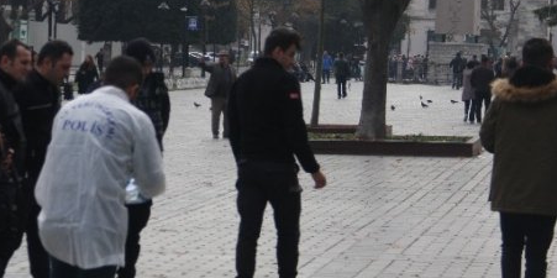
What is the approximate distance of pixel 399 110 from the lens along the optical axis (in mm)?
44424

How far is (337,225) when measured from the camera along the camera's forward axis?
1449 cm

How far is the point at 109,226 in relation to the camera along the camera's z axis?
22.1ft

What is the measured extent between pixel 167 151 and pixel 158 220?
9719mm

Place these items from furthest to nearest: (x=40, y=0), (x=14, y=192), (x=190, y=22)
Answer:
(x=40, y=0) → (x=190, y=22) → (x=14, y=192)

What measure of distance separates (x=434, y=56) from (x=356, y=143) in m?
53.6

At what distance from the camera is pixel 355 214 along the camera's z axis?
15.5 metres

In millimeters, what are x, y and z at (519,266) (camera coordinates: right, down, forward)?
(1311, 694, 8872)

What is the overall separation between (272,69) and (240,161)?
0.55 meters

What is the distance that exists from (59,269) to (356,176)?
44.6 feet

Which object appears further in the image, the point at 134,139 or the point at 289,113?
the point at 289,113

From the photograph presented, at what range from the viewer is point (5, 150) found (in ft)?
26.7

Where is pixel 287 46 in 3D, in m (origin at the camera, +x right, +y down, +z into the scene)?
(0.05, -0.52, 9.14)

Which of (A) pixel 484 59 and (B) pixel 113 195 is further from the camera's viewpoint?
(A) pixel 484 59

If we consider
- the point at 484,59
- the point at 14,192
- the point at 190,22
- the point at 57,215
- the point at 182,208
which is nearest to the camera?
the point at 57,215

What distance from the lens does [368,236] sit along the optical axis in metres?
13.7

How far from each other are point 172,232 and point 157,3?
173 feet

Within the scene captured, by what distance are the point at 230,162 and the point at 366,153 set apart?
3.01 metres

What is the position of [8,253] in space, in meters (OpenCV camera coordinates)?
(-1.46, 0.62, 8.69)

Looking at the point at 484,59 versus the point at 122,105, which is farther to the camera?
the point at 484,59

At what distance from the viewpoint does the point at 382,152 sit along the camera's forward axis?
2452 centimetres

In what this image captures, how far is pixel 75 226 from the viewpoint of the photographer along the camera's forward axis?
669 cm

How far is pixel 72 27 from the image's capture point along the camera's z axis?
78.4 meters
